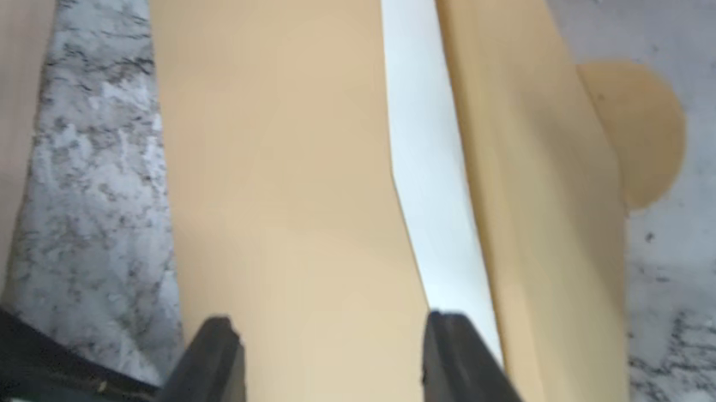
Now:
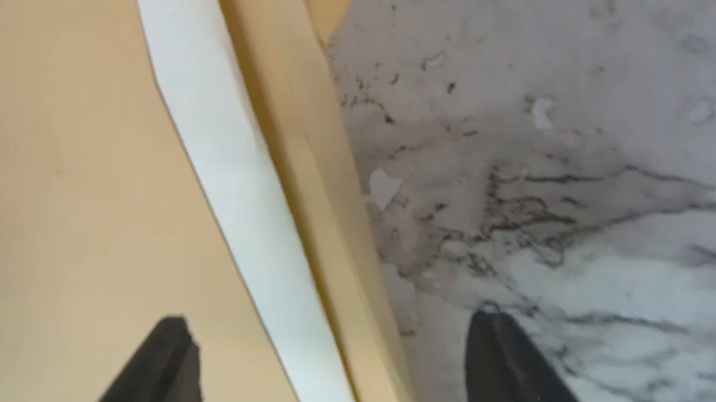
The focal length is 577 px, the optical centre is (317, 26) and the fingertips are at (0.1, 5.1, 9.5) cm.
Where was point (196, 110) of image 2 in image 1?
[426, 215]
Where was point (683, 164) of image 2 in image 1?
out of view
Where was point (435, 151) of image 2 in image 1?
[627, 287]
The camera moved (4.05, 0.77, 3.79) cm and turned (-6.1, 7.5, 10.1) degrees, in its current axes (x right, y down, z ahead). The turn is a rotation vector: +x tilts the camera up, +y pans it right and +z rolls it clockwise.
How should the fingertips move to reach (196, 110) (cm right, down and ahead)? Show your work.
In image 1: (426, 215)
Lens distortion: small
With the camera's turn undone = (426, 215) rotated by (6.1, -7.5, -10.1) degrees = (372, 132)
Disparity in x = 372 - 196 = 176 px
Pixels from centre = 372 - 317 = 55 px
Depth = (focal length * move right - pixels from centre * move ahead) / disparity = (577 * 4.05 - 55 * 3.79) / 176 = (2336.85 - 208.45) / 176 = 2128.4 / 176 = 12.1 cm
Right of the camera ≈ -2.5 cm
Down from the camera ≈ 1.6 cm
From the fingertips = (right, down, depth) - fingertips = (-2.5, 1.6, 12.1) - (0.1, 5.1, 9.5) = (-2.6, -3.5, 2.6) cm
Would the fingertips close on that exact spot? no
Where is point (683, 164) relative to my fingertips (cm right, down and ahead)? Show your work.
In image 1: out of view, so can't triangulate
Estimated depth ≈ 10.3 cm
Right of the camera ≈ 6.5 cm
Down from the camera ≈ 2.3 cm
From the fingertips = (right, down, depth) - fingertips = (6.5, 2.3, 10.3) - (0.1, 5.1, 9.5) = (6.4, -2.8, 0.8) cm
Would the fingertips close on that exact spot? no
